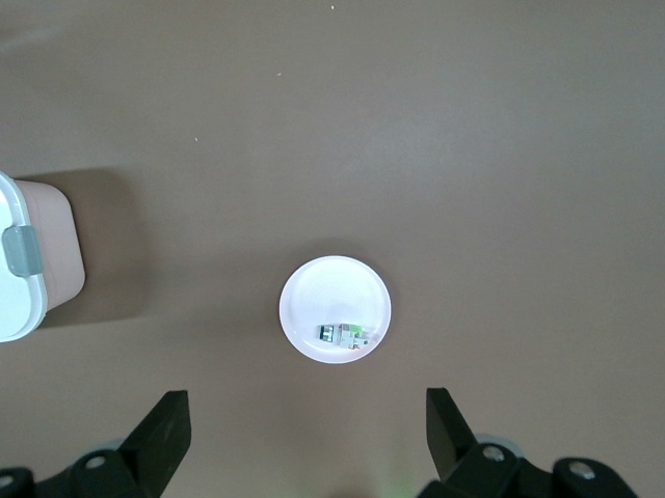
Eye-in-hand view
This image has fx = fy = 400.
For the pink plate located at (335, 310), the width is 7.3 in.
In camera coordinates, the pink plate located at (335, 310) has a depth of 26.6 in.
